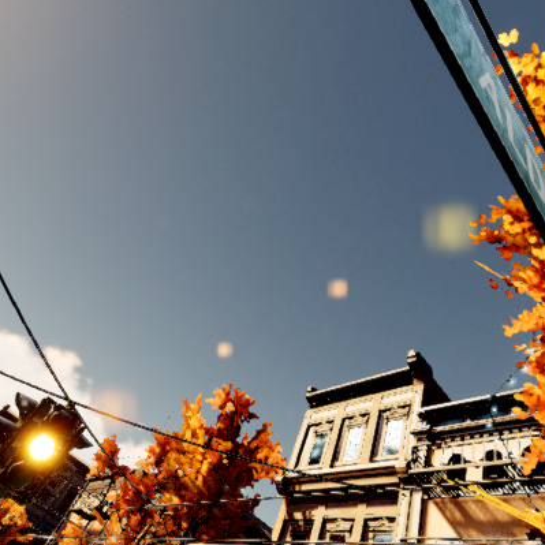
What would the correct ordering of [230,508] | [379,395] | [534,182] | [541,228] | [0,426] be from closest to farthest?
[541,228]
[534,182]
[0,426]
[230,508]
[379,395]

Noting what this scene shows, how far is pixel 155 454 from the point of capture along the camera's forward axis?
40.6ft

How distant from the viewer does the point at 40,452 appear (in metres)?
3.99

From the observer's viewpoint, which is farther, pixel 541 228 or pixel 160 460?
pixel 160 460

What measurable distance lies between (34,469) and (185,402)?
1143 cm

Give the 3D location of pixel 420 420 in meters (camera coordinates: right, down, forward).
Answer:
(4.64, 4.73, 13.27)

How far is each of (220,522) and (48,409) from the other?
9.84 m

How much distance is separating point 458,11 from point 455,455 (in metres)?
13.0

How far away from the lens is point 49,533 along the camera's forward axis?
2810 centimetres

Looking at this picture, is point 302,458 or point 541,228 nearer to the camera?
point 541,228

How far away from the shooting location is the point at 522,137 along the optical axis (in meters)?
1.36

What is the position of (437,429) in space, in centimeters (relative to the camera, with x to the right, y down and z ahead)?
(495, 479, 1260)

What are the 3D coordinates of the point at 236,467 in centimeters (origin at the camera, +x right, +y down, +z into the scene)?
(-105, 582, 1224)

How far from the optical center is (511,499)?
32.4 feet

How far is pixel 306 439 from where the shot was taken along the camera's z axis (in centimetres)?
1660

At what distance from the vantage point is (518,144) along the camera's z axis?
124 centimetres

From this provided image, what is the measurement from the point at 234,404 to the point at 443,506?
21.2 ft

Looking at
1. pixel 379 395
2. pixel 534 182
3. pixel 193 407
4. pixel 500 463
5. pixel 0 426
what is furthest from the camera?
pixel 379 395

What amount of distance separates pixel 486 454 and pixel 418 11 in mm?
12907

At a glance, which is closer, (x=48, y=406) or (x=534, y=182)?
(x=534, y=182)

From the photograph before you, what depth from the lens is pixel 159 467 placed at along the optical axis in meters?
12.2

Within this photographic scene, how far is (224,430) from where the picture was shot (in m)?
13.0

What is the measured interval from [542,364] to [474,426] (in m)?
7.21
